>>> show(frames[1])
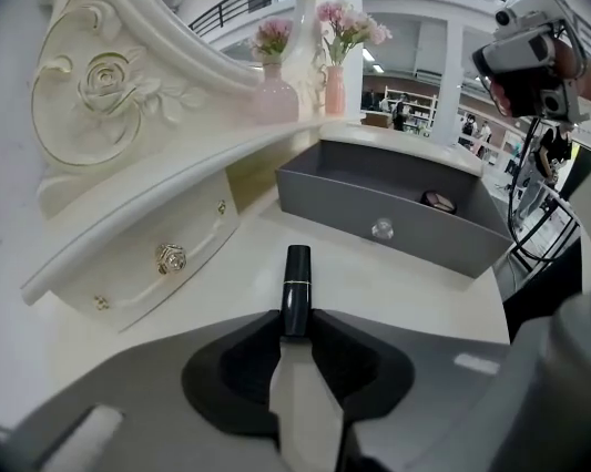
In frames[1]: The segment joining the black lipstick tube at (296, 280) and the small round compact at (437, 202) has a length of 20.4 cm.
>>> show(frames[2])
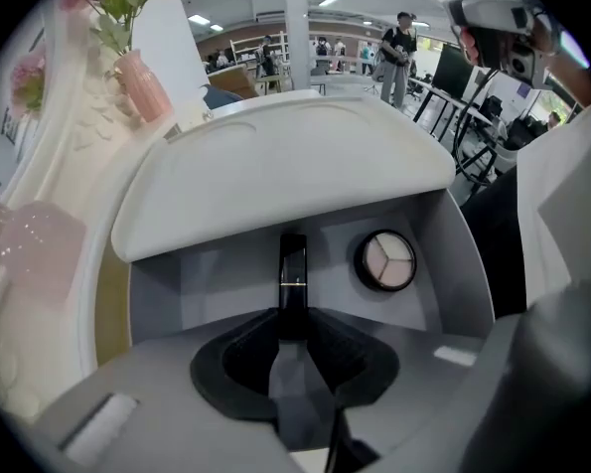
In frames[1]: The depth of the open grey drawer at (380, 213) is 14.1 cm.
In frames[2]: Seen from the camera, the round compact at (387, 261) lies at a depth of 9.6 cm.
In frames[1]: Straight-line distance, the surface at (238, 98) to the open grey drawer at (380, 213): 26.8 cm.
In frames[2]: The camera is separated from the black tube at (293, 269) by 10.3 cm.
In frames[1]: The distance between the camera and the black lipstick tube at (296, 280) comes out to 12.0 cm.
